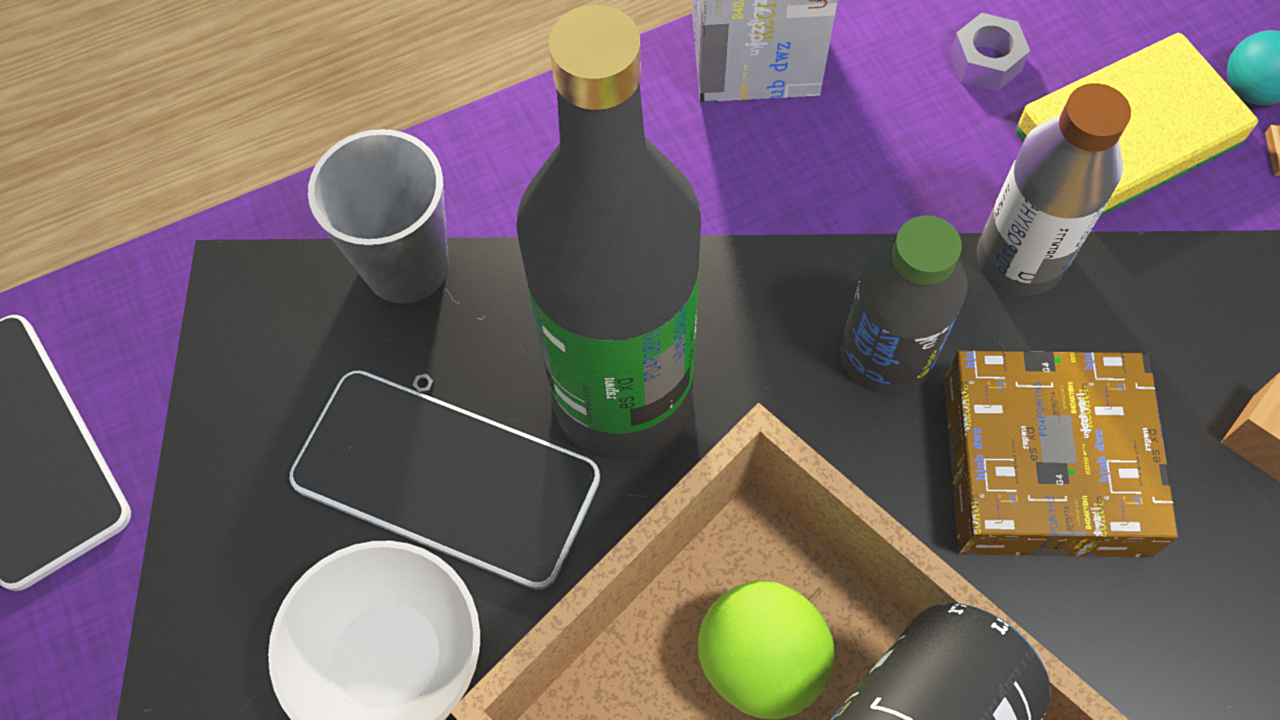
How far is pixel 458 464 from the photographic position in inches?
26.29

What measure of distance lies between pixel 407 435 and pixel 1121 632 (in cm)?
37.9

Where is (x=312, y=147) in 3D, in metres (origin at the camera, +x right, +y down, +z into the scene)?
(-0.425, -0.276, 1.648)

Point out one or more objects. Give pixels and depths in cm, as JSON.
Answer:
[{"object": "bottle", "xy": [1055, 192], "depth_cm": 62.1}, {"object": "box", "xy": [1057, 455], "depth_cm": 63.3}]

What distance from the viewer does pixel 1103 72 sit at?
0.743 metres

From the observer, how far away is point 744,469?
635 mm

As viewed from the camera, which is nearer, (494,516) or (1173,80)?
(494,516)

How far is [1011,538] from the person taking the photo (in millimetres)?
623

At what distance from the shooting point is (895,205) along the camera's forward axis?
2.420 feet

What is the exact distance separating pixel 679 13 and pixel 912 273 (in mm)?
1219

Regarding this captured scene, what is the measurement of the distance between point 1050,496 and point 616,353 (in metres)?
0.235

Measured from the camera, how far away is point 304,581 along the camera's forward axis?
2.028 ft

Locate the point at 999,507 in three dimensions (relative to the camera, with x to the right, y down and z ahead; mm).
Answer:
(176, 72, 622)

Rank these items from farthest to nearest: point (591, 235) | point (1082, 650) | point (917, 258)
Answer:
point (1082, 650)
point (917, 258)
point (591, 235)

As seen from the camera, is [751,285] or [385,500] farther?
[751,285]

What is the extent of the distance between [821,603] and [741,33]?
31.6 cm

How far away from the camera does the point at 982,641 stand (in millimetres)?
518

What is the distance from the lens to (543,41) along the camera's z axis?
5.615 feet
